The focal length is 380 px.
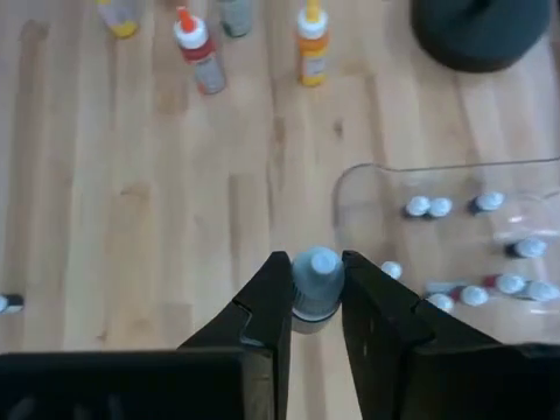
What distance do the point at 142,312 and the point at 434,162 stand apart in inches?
13.82

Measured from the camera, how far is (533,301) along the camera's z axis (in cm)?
37.6

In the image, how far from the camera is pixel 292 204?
0.412m

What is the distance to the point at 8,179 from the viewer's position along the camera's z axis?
43.7cm

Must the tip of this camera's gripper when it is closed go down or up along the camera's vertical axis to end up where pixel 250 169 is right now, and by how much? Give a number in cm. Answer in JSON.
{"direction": "up", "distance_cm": 6.3}

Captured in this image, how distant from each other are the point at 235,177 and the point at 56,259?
0.700ft

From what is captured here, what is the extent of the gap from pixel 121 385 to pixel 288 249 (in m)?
0.369

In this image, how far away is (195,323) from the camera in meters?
0.392

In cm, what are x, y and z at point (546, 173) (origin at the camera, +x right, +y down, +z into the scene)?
(29.0, -4.0, 40.2)

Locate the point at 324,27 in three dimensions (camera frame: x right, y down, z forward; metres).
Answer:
(0.043, -0.172, 0.354)

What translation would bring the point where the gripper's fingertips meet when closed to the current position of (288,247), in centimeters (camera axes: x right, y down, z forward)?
(-0.3, 2.2, 29.4)

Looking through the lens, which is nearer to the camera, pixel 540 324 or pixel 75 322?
pixel 540 324

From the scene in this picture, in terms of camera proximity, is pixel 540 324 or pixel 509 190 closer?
pixel 540 324

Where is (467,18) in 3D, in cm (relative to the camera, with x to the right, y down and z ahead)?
(21.1, -21.6, 41.7)

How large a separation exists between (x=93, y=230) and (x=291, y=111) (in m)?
0.257

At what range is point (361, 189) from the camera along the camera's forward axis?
0.412 m

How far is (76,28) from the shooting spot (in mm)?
475

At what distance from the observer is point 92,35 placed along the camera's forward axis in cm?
47.2

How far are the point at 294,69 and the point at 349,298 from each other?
1.323ft

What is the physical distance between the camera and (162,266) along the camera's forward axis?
1.334 feet

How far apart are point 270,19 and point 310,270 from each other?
17.47 inches

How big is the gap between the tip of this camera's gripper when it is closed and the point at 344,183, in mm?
314

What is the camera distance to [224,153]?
0.429 meters

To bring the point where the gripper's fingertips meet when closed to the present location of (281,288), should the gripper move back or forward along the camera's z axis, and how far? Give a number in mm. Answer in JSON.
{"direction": "back", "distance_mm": 29}
